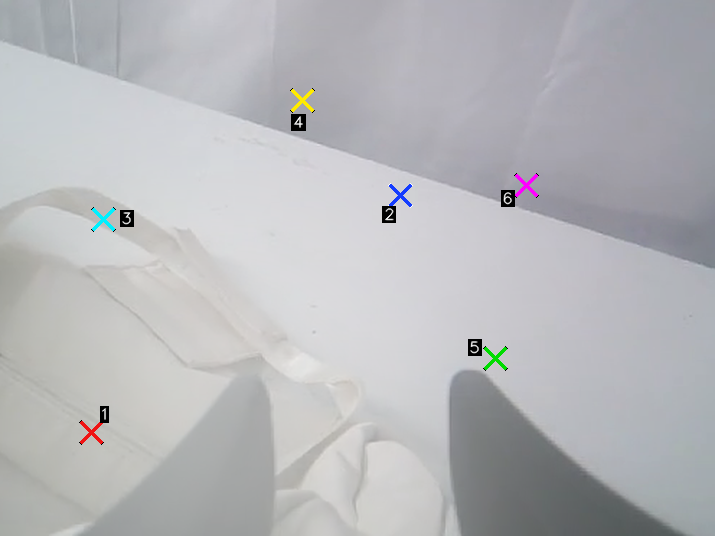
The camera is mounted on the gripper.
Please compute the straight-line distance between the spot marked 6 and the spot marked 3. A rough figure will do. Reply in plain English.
A string stretched from the spot marked 6 to the spot marked 3 would measure 404 mm.
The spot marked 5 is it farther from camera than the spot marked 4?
no
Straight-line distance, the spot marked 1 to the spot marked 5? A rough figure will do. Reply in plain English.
The spot marked 1 and the spot marked 5 sit about 276 mm from each other.
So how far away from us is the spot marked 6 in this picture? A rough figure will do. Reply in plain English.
The image puts the spot marked 6 at a depth of 690 mm.
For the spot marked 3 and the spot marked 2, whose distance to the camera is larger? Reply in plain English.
Ranking the spot marked 3 and the spot marked 2 by depth, the farther comes out as the spot marked 2.
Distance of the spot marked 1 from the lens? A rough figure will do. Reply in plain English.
The spot marked 1 lies at roughly 361 mm from the camera.
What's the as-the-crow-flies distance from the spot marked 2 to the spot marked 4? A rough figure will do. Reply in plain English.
Going straight from the spot marked 2 to the spot marked 4 covers 157 mm.
